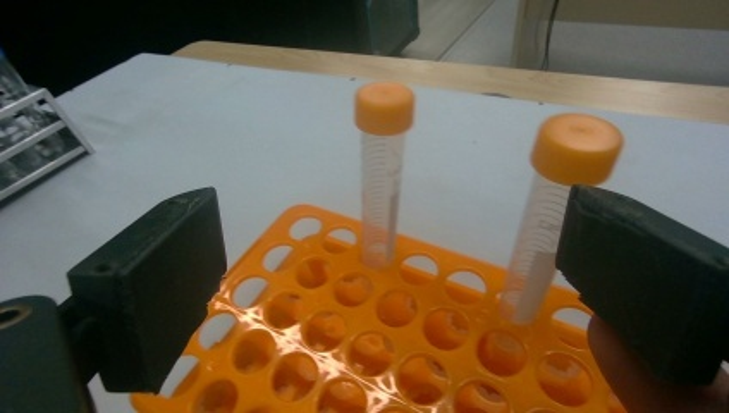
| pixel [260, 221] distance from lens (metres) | 0.284 |
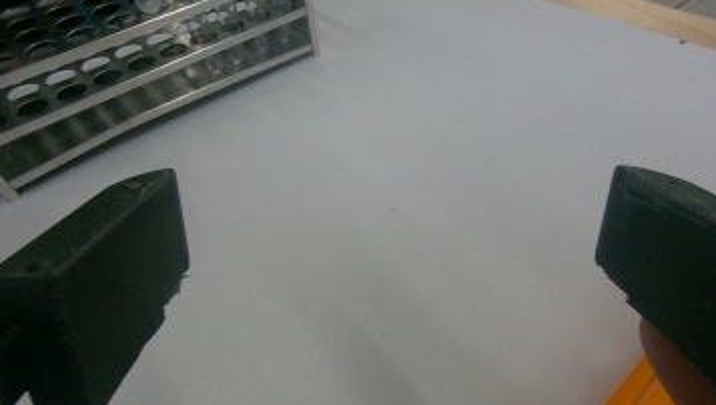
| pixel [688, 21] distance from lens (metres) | 0.395 |
